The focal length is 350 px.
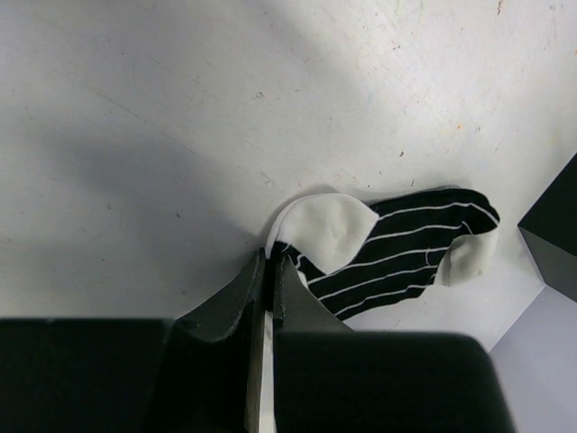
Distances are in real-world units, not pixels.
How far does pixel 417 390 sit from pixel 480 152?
22.3 centimetres

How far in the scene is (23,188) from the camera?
91mm

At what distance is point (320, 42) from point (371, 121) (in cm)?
4.5

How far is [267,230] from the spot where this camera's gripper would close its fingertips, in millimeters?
13

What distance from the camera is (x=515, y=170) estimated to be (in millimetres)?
263

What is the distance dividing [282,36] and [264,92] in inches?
0.69

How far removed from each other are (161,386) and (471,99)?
0.657 feet

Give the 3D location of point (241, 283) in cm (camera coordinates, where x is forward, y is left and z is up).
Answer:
(10.6, 1.4, -1.9)

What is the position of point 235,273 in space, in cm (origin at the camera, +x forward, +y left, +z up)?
(15.2, 2.2, -2.4)

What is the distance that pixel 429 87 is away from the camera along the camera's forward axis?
0.522 feet

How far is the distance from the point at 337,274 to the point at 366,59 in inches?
4.10

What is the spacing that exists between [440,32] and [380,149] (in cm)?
5.3

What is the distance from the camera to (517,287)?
47.8 cm

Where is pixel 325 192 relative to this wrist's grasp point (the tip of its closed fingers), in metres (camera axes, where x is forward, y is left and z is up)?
(0.008, -0.023, 0.029)

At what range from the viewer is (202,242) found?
13.3cm

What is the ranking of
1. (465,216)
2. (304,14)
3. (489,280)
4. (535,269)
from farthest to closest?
(535,269) > (489,280) > (465,216) > (304,14)

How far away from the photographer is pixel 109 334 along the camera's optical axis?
0.033 metres

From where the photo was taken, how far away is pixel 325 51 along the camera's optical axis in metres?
0.120

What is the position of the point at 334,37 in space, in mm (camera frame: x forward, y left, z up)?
(118, -16, 61)

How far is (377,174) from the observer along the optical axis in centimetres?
17.1

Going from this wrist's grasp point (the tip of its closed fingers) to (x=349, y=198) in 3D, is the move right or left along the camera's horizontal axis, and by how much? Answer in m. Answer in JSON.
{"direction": "right", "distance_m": 0.034}

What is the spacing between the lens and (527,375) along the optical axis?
621mm

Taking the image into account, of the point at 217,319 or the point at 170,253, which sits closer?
the point at 217,319

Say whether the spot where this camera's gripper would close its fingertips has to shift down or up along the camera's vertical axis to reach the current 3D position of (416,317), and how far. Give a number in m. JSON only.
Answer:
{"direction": "down", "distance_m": 0.070}

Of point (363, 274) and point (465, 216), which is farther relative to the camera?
point (465, 216)

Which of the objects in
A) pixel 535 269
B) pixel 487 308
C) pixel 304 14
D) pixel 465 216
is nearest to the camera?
pixel 304 14

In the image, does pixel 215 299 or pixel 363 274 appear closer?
pixel 215 299
